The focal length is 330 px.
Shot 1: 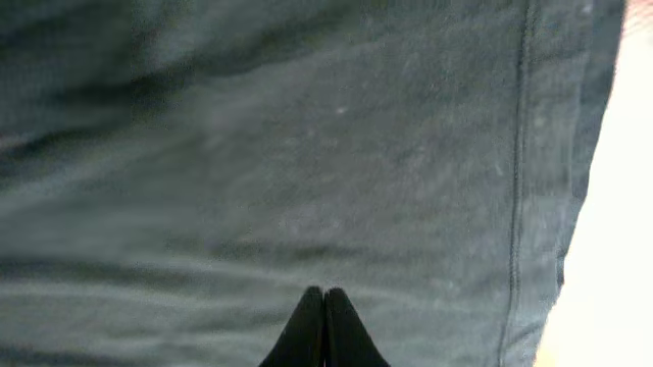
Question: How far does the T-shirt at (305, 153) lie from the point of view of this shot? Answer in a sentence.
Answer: The depth of the T-shirt at (305, 153) is 6.3 inches.

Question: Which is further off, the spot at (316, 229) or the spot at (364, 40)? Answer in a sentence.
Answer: Between the spot at (316, 229) and the spot at (364, 40), the one lying at greater depth is the spot at (316, 229).

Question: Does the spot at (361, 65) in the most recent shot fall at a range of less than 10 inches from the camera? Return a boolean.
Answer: true

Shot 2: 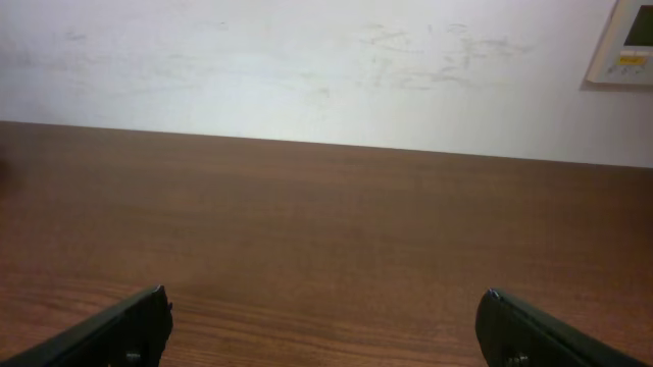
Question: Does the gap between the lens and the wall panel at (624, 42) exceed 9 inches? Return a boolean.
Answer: true

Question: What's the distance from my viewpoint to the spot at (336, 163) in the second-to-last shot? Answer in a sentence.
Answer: From where the picture was taken, the spot at (336, 163) in the second-to-last shot is about 6.3 inches away.

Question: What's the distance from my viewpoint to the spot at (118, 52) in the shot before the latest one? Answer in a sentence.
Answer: The distance from the camera to the spot at (118, 52) in the shot before the latest one is 5.5 inches.

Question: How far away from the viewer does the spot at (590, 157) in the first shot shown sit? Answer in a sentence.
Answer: The spot at (590, 157) in the first shot shown sits 6.0 inches from the camera.

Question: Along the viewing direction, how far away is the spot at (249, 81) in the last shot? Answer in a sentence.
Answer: The spot at (249, 81) in the last shot is at a depth of 23.1 inches.

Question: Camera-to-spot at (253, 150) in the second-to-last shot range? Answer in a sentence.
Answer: Looking through the camera, the spot at (253, 150) in the second-to-last shot is about 6.3 inches away.

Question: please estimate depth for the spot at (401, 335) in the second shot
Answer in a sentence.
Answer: The camera sees the spot at (401, 335) in the second shot at a depth of 10.9 inches.

